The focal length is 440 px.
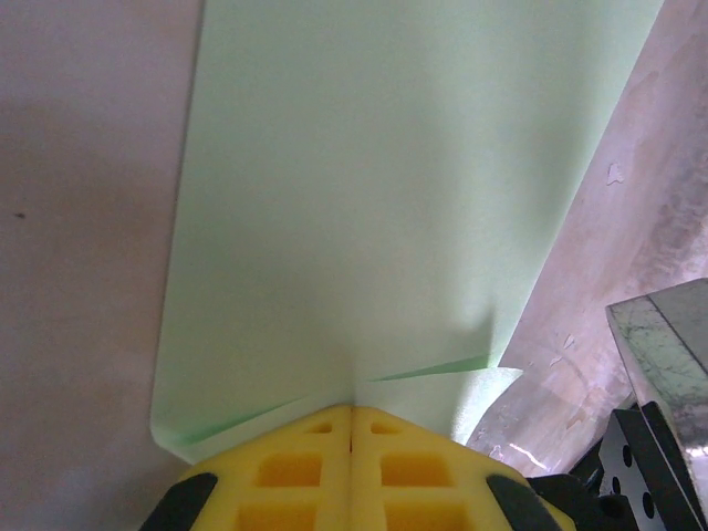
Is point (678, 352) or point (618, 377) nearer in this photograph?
point (678, 352)

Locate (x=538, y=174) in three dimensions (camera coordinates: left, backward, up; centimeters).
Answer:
(-4.7, -10.7, 2.3)

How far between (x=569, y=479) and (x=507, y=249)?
74 mm

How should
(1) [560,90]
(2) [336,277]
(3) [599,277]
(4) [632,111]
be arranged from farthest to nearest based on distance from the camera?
(3) [599,277], (4) [632,111], (1) [560,90], (2) [336,277]

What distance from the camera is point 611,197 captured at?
14.5cm

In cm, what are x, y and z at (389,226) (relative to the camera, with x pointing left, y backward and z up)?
(-0.8, -8.1, 0.8)

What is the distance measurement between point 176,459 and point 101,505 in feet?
0.037

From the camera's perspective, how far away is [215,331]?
65 millimetres

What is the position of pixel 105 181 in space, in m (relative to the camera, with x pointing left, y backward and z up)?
(0.026, -0.046, 0.009)

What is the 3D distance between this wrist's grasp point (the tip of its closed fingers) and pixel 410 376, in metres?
0.021

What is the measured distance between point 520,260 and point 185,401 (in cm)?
9.3

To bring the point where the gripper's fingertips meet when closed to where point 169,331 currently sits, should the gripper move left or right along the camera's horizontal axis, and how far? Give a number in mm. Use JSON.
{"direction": "left", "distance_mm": 25}

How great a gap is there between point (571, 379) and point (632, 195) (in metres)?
0.093

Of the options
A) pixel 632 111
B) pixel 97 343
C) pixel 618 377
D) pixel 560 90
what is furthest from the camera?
pixel 618 377

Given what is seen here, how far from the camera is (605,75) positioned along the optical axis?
10.9 centimetres

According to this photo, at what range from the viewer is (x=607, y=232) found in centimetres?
15.7

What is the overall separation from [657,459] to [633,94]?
0.107m

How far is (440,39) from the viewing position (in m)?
0.070

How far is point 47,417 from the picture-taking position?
52 millimetres

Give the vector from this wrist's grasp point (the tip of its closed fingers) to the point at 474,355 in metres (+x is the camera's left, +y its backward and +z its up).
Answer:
(-0.035, -0.029, 0.010)

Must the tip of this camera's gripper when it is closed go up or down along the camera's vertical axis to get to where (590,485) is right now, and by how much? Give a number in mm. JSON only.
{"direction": "down", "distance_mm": 134}

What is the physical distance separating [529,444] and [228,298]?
19.0cm

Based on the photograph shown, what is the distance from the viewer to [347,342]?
0.282 feet

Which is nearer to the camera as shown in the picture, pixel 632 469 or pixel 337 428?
pixel 337 428

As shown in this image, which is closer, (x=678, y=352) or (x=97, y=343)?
(x=97, y=343)

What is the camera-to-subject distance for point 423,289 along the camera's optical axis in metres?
0.095

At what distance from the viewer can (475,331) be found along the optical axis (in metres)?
0.118
